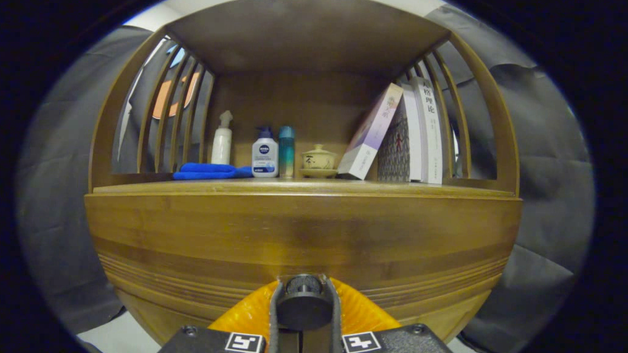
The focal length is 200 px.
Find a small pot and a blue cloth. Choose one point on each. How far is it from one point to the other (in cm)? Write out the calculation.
Small pot: at (317, 158), depth ≈ 39.3 cm
Blue cloth: at (195, 171), depth ≈ 32.2 cm
Offset across the image ≈ 23.4 cm
Depth offset = 39.3 - 32.2 = 7.1 cm
Straight-line distance = sqrt(offset across the image^2 + depth offset^2) = sqrt(23.4^2 + 7.1^2) = 24.5 cm
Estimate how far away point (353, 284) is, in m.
0.138
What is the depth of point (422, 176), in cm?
31.5
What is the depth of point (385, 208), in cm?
12.7
